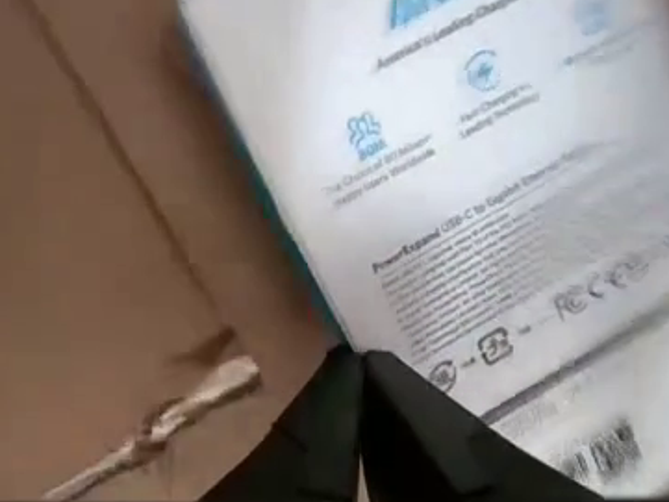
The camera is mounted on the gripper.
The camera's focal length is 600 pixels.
I want to know how far the spot at pixel [312, 325] is from the camera.
Answer:
about 0.135 m
How far is the spot at pixel [12, 141] from me, looking through this camera?
Answer:
about 0.113 m
Determine the distance from the spot at pixel [277, 291] to the spot at pixel [12, 141].
Answer:
about 0.061 m
Find the distance between the spot at pixel [277, 291] and the camera.
Answer:
about 0.132 m
How far into the scene is the spot at pixel [151, 39], counting from the camera?
Answer:
about 0.116 m
